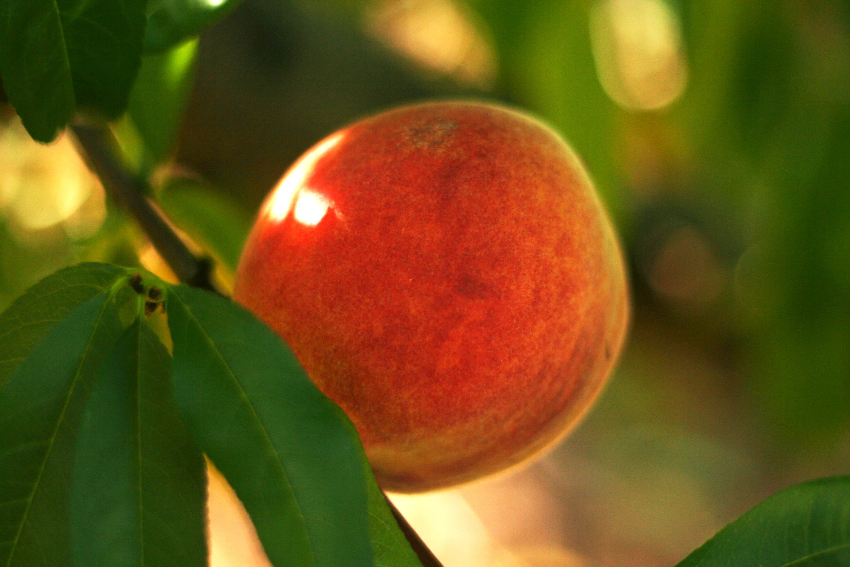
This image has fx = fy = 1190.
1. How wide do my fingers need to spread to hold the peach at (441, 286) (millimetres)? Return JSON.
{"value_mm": 63}
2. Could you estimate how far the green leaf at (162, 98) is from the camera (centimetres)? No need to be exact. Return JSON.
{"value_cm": 26}
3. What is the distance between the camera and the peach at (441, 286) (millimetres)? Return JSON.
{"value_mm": 192}
